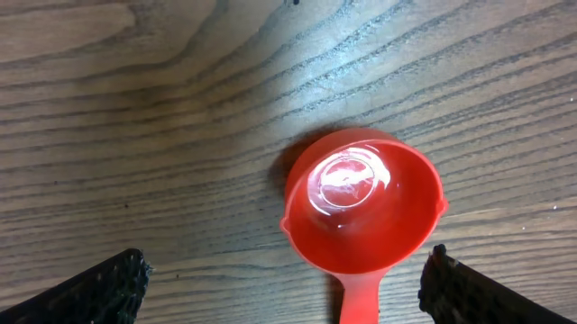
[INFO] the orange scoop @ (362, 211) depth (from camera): 14.5 centimeters
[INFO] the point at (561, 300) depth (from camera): 17.8 centimeters
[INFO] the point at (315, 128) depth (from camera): 13.8 centimeters
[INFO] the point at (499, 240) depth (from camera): 16.3 centimeters
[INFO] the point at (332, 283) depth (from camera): 16.3 centimeters
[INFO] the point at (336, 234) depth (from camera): 14.3 centimeters
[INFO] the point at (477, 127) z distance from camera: 14.3 centimeters
